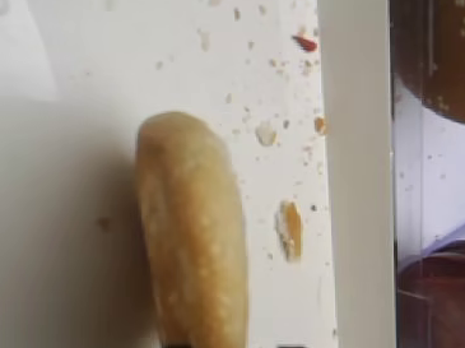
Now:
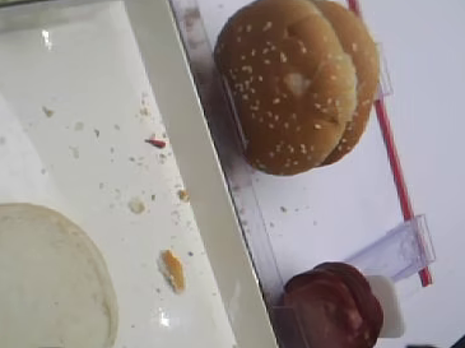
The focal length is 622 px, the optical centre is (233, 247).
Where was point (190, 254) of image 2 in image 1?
[313, 208]
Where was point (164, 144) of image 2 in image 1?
[314, 47]
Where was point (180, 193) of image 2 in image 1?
[318, 121]
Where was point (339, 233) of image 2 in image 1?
[461, 193]
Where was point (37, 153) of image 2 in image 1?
[155, 35]
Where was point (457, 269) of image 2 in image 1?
out of view
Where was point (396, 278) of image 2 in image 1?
out of view
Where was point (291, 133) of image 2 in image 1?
out of view
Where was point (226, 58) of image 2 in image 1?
out of view
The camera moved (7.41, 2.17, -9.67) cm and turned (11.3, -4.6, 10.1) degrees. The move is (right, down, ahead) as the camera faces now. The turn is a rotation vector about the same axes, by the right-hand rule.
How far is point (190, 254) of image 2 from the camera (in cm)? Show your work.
Match in image 1: (313, 208)
Lens distortion: small
Corrected for the turn = (313, 208) rotated by (-11.3, 4.6, -10.1) degrees = (367, 313)
Shift in x = 367 - 190 = 177 px
Pixels from centre = 367 - 233 = 134 px
Depth = (focal length · move right - pixels from centre · move ahead) / shift = (622 · 7.41 - 134 · (-9.67)) / 177 = (4609.02 - (-1295.78)) / 177 = 5904.8 / 177 = 33.4 cm
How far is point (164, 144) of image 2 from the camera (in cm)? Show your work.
Match in image 1: (314, 47)
Lens distortion: small
Corrected for the turn = (314, 47) rotated by (-11.3, 4.6, -10.1) degrees = (336, 159)
Shift in x = 336 - 164 = 172 px
Pixels from centre = 336 - 233 = 103 px
Depth = (focal length · move right - pixels from centre · move ahead) / shift = (622 · 7.41 - 103 · (-9.67)) / 172 = (4609.02 - (-996.01)) / 172 = 5605.03 / 172 = 32.6 cm
